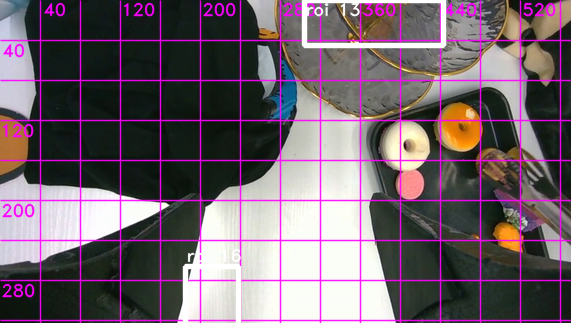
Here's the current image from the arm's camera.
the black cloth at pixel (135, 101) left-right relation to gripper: Left
